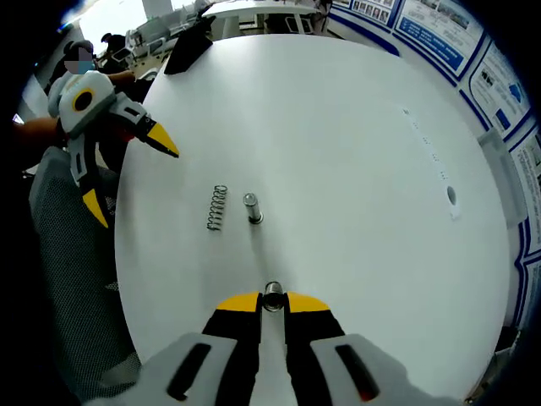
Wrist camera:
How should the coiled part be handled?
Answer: Grip it gently, without crushing it.
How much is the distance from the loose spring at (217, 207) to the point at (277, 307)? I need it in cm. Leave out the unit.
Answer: 13.3
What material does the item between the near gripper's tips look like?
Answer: Metal
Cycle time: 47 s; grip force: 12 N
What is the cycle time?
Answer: 47 s
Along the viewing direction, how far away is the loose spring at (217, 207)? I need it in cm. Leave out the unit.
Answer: 20.2
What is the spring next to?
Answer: The spring is next to a small metal pin on the white table.
